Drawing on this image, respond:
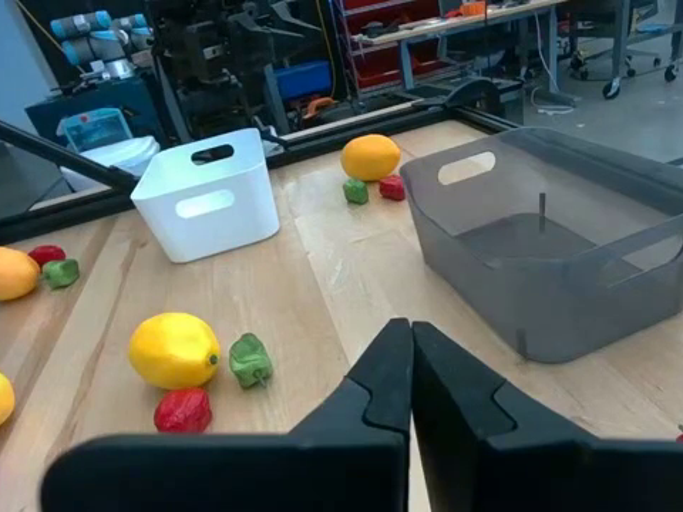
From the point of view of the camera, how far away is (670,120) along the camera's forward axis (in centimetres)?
295.1

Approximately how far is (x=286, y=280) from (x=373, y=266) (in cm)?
8.1

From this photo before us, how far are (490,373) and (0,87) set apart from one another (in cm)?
496.5

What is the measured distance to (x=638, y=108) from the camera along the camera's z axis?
3240 millimetres

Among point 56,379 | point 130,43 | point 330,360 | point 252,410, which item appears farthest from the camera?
point 130,43

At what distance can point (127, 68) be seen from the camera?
262.6 centimetres

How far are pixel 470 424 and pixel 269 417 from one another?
0.248 meters

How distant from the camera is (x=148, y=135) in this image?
8.701 feet

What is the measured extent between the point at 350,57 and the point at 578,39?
224.2 cm

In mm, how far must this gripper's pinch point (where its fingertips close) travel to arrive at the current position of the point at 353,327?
240

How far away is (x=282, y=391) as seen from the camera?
304mm

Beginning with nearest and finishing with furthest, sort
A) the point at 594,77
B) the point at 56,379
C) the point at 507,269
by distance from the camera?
the point at 507,269 < the point at 56,379 < the point at 594,77

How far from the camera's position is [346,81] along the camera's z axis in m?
4.639

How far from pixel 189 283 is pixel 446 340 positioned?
0.410 m

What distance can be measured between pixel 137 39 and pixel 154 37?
9.083 feet

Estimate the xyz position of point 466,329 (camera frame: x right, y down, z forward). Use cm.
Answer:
(8.7, 5.1, 31.6)

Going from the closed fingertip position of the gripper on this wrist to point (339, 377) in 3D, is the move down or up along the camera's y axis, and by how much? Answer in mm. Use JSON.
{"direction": "down", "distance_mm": 61}

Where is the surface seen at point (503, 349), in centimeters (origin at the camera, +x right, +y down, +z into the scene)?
(10.5, 6.1, 29.2)

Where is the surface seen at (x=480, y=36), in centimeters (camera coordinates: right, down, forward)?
(118.6, -187.4, 385.0)

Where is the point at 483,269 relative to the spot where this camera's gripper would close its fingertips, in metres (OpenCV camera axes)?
(0.070, -0.011, 0.171)

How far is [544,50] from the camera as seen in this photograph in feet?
12.445

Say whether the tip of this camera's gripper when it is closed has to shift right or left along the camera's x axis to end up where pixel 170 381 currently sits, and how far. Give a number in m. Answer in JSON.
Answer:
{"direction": "left", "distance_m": 0.130}

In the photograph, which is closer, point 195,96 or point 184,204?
point 184,204

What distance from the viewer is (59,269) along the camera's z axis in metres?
0.512

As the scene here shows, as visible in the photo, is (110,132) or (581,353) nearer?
(581,353)

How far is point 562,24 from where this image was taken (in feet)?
12.934

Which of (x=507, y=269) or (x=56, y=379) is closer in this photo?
(x=507, y=269)
